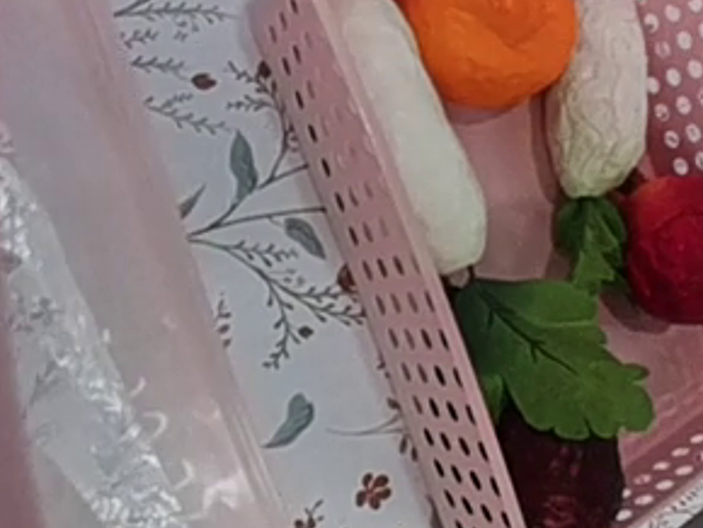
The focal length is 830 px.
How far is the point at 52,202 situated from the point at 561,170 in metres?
0.23

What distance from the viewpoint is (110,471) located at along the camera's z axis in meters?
0.31

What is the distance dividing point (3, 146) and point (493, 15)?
207 mm

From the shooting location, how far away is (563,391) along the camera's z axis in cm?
31.8

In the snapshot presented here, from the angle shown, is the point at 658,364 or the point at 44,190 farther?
the point at 658,364

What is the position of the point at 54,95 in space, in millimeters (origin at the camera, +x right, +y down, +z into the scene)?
(-117, -68, 310)

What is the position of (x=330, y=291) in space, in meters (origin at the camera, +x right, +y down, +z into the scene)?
(-0.009, 0.012, 0.353)

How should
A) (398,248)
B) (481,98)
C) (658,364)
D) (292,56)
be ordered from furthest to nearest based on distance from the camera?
(658,364) > (481,98) > (292,56) > (398,248)

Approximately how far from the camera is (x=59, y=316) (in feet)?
1.00

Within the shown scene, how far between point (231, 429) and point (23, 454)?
0.09 m

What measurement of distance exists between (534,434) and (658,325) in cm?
14.4

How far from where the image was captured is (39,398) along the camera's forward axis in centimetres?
29.9

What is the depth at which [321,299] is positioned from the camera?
1.154ft

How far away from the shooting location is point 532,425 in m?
0.31

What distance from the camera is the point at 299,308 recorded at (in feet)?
1.14

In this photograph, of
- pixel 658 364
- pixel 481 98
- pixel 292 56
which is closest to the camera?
pixel 292 56

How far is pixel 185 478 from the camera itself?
1.054 ft

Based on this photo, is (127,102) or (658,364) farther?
(658,364)

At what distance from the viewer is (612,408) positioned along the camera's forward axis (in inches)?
12.31

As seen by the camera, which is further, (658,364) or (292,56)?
(658,364)

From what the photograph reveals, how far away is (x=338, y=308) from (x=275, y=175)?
0.06m

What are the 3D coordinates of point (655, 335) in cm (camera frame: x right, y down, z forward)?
(16.3, 3.7, 42.1)

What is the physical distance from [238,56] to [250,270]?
9.2 centimetres
